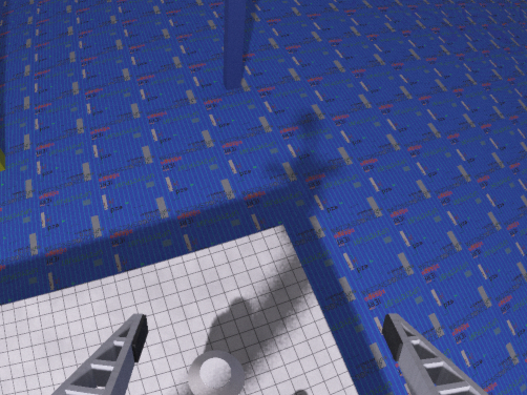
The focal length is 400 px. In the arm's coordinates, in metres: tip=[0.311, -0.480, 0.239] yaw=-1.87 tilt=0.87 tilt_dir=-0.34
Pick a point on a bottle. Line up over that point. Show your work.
Bottle: pixel (216, 377)
Going straight down, the gripper lands at: (239, 380)
Gap right in the picture ≈ -0.023 m
Gap up in the picture ≈ -0.001 m
Picture right, in the arm's axes = (cos(yaw), sin(yaw)) = (cos(-1.87), sin(-1.87)) = (-0.295, -0.956)
Picture up, in the arm's axes = (-sin(yaw), cos(yaw)) = (0.956, -0.295)
Move = gap right × picture right + gap up × picture up = -0.023 × (-0.295, -0.956) + (-0.001) × (0.956, -0.295) = (0.006, 0.022) m
Goal = tip + move = (0.311, -0.480) + (0.006, 0.022) = (0.317, -0.458) m
Length of the move = √(0.006² + 0.022²) = 0.023 m
Already lined up (within 0.02 m)? 0.023 ≥ 0.02, so no
